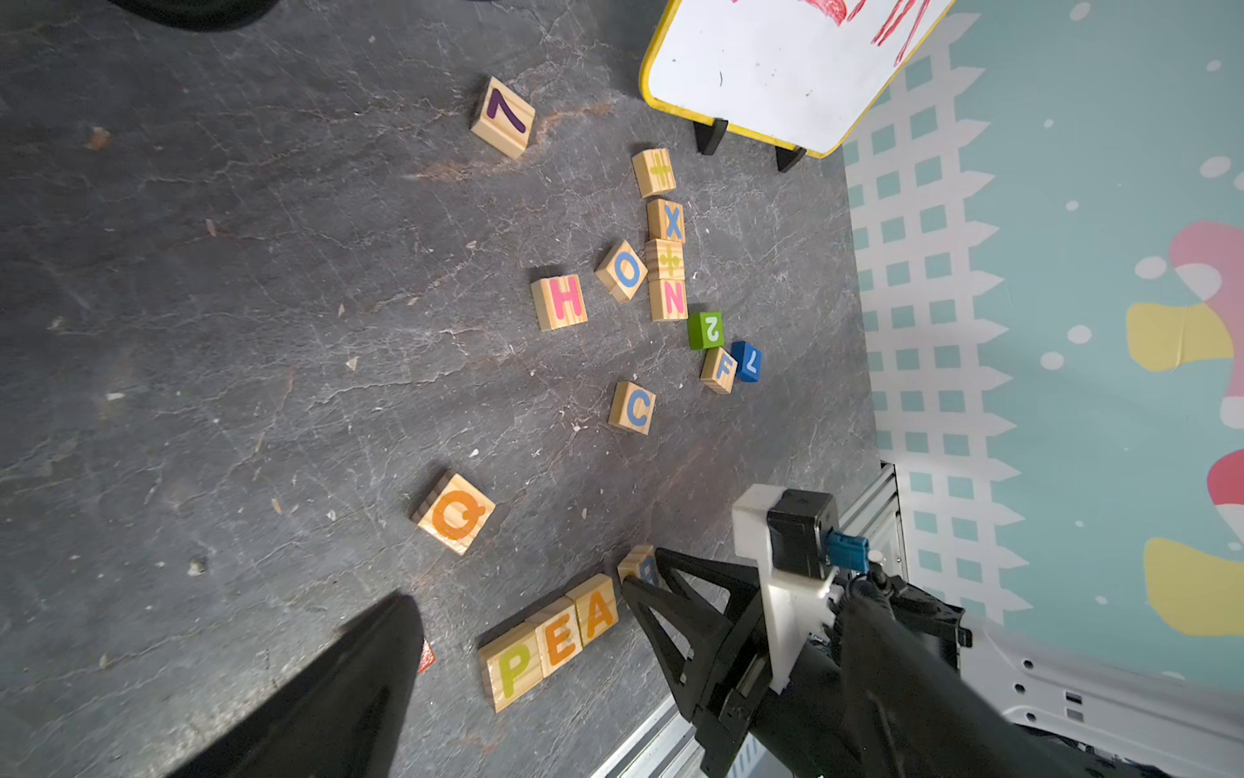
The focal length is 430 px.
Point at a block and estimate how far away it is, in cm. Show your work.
Pixel: (507, 115)
Edges: (488, 142), (519, 97)
Size in the image = √((519 - 488)² + (142 - 97)²) = 55 px
Actual size ≈ 3.3 cm
Distance = focal length · actual size / size in the image = 430 · 3.3 / 55 = 25.8 cm
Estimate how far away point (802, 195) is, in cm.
53.6
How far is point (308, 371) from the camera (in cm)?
20.0
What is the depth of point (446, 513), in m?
0.22
